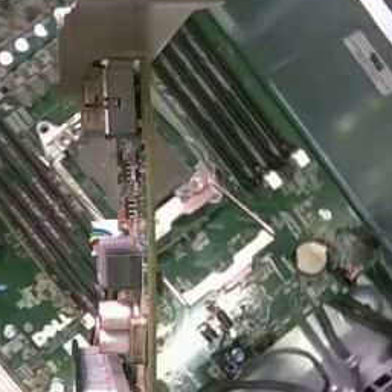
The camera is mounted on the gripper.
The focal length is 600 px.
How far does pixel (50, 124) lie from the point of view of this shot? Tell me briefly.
Somewhere near 13.8 inches.

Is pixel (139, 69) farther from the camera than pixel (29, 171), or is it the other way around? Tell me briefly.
Farther: pixel (29, 171)

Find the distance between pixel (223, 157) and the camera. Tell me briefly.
Around 14.6 inches.

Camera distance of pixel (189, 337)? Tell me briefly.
Roughly 14.5 inches from the viewpoint.

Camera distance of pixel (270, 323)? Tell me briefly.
I'd say 14.9 inches.

